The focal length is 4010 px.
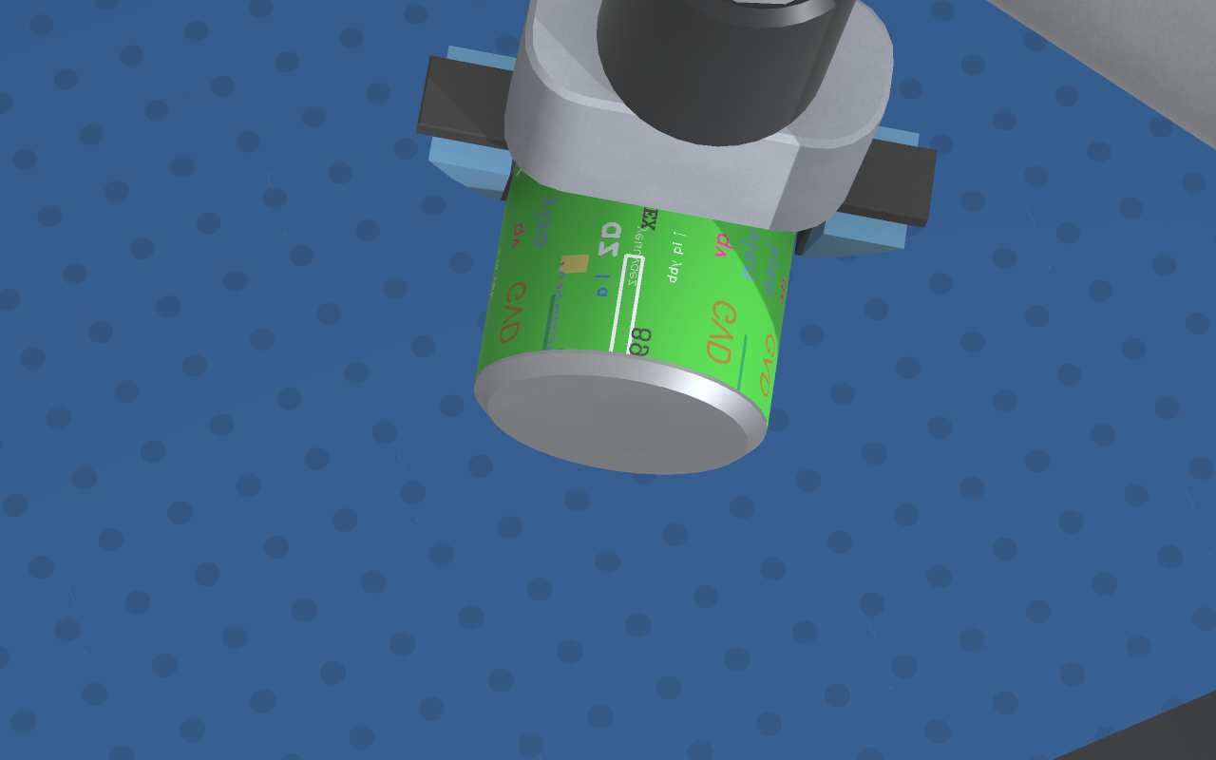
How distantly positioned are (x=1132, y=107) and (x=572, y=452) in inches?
47.60

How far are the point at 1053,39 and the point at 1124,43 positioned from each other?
24mm

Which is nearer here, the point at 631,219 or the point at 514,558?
the point at 631,219

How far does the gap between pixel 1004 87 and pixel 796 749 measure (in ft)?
1.328

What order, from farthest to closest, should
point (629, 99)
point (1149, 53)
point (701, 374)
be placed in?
point (701, 374), point (629, 99), point (1149, 53)

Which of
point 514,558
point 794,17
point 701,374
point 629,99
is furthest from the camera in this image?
point 514,558

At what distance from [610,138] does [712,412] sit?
0.089 meters

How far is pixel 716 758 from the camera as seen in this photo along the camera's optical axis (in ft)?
6.606

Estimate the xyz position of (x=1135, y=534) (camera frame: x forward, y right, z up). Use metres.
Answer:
(2.072, 0.272, -0.080)

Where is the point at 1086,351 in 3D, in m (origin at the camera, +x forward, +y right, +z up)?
(2.119, 0.252, 0.015)

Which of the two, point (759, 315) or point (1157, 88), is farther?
point (759, 315)

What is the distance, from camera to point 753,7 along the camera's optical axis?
0.847 m

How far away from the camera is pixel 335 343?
2.115 metres

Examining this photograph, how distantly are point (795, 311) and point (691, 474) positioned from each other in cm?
11.1

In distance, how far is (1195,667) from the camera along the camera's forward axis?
203.9 centimetres

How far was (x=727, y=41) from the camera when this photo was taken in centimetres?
85.6

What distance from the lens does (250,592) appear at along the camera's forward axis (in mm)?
2050

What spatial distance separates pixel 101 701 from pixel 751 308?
3.571 ft

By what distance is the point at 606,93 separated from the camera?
2.992 ft

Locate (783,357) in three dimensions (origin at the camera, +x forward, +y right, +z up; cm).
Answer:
(211.5, 9.2, 1.2)

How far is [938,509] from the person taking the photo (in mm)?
2076

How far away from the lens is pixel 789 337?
6.955 ft
